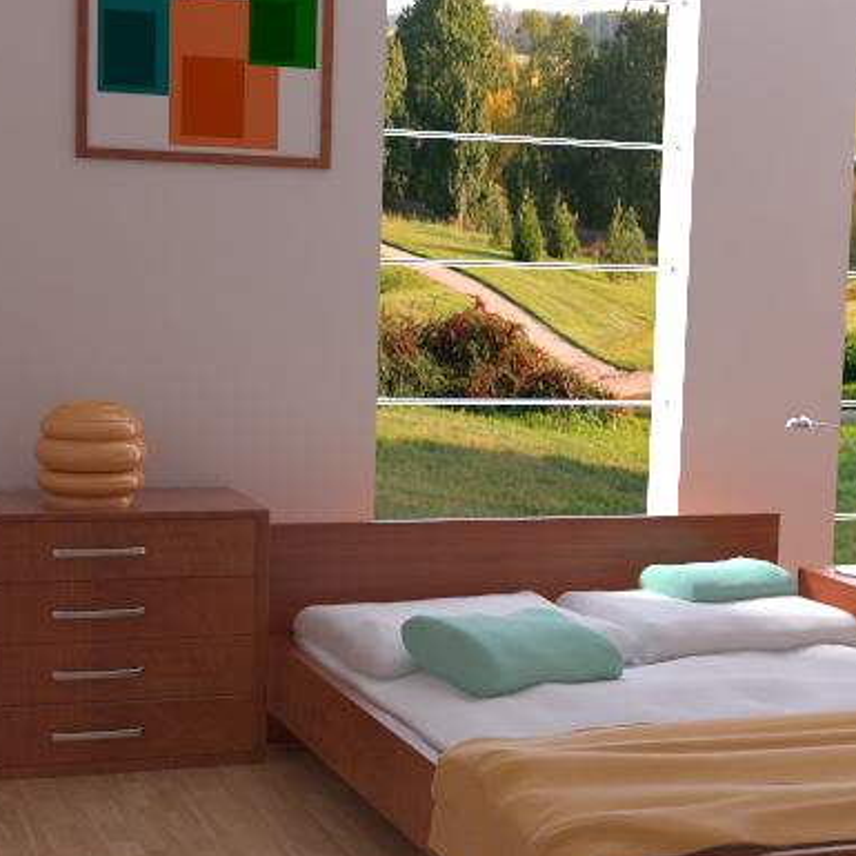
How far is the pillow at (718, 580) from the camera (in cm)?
506.4
